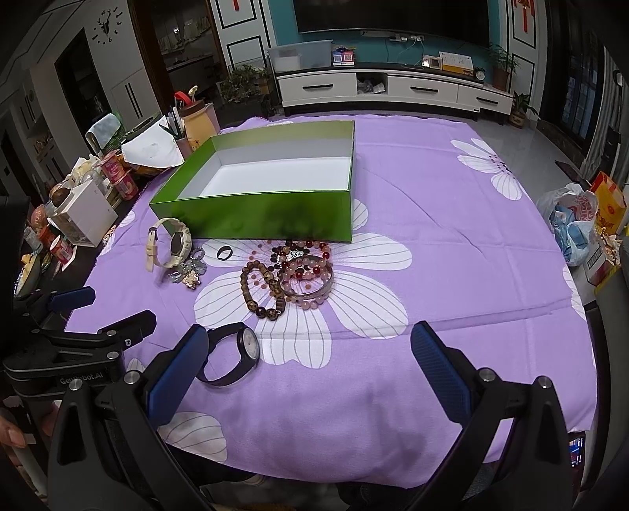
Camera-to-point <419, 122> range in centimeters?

49.6

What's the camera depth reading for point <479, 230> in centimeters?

26.7

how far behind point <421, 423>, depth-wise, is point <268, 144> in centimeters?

25.4

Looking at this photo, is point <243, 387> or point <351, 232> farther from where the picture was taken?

point <351, 232>

